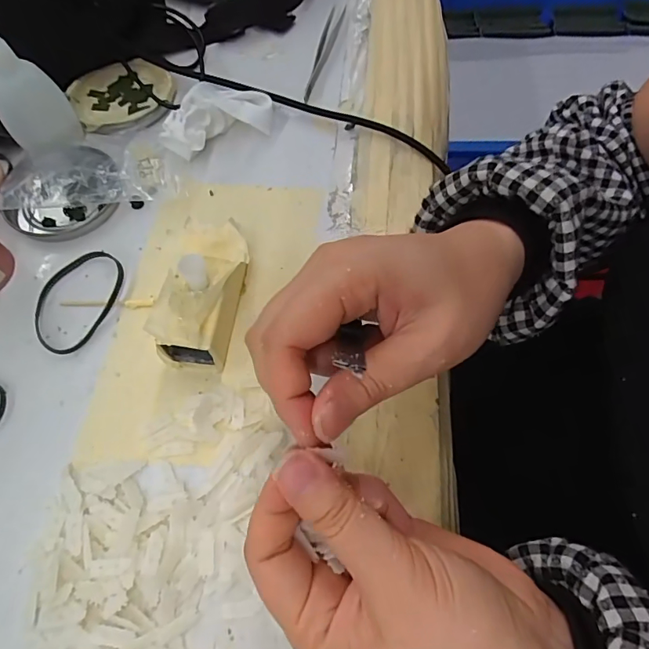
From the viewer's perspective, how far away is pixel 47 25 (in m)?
0.35

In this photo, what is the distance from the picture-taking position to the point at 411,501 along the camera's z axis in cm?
23.7

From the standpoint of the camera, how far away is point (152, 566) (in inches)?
8.40

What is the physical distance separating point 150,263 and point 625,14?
75.1cm

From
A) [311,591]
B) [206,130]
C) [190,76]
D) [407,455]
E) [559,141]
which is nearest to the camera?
[311,591]

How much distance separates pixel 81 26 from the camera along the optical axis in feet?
1.14

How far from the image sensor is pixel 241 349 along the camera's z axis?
272 millimetres

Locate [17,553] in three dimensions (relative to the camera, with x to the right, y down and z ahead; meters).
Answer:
(-0.151, 0.113, 0.228)

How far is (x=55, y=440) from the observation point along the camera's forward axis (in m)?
0.25

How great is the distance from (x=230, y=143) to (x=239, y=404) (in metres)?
0.20

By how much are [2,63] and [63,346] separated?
18.6 centimetres

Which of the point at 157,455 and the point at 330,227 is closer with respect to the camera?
the point at 157,455

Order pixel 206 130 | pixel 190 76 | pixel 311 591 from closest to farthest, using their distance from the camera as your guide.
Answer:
pixel 311 591 < pixel 206 130 < pixel 190 76

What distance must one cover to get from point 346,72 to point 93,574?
1.275 ft

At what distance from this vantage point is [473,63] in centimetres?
61.9

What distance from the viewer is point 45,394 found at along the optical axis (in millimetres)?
265

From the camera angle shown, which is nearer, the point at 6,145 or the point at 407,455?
the point at 407,455

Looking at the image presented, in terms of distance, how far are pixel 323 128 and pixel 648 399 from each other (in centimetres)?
28.7

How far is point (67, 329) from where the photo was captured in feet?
0.93

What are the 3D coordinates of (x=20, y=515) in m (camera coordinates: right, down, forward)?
(-0.156, 0.098, 0.237)

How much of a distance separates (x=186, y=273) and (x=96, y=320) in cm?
7.9

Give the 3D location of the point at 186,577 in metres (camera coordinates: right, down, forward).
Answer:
(-0.065, 0.119, 0.218)

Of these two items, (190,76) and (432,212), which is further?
(190,76)
